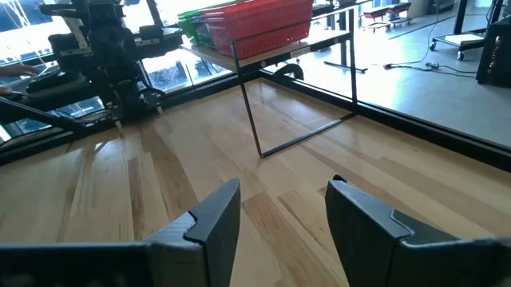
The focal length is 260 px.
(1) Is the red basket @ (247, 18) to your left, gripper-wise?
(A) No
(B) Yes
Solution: (B)
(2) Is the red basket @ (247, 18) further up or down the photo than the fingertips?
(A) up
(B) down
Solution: (A)
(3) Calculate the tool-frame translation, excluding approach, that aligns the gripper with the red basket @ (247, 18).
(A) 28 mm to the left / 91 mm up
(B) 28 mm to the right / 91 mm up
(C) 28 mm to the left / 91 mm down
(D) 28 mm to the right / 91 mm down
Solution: (A)
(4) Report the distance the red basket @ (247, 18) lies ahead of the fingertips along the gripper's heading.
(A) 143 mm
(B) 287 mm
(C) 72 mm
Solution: (B)
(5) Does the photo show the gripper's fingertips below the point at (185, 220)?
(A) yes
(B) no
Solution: (B)
